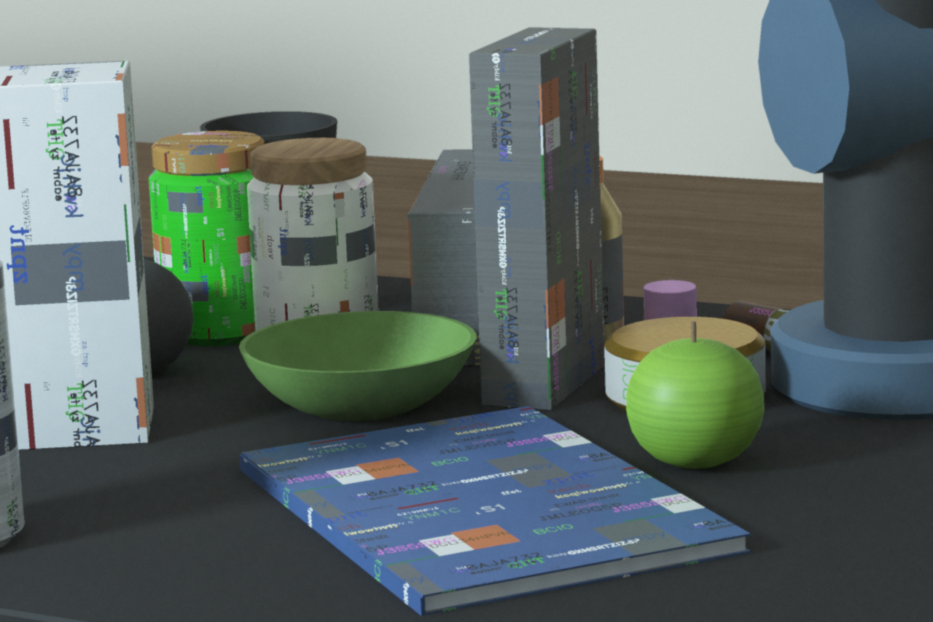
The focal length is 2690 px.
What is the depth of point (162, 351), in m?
1.495
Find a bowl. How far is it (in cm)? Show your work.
Position in the image: (358, 352)
Opposite edges: (248, 365), (463, 365)
Apparent size = 463 - 248 = 215 px
Actual size ≈ 11.3 cm
Distance from the camera = focal length * actual size / apparent size = 2690 * 11.3 / 215 = 141.4 cm
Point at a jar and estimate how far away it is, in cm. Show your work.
Position in the image: (206, 228)
Opposite edges: (197, 345), (208, 131)
Apparent size = sqrt((208 - 197)^2 + (345 - 131)^2) = 214 px
Actual size ≈ 12.8 cm
Distance from the camera = focal length * actual size / apparent size = 2690 * 12.8 / 214 = 160.9 cm
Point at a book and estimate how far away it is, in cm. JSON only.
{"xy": [488, 508], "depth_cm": 124.1}
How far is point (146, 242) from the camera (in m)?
5.785
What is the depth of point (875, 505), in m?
1.253
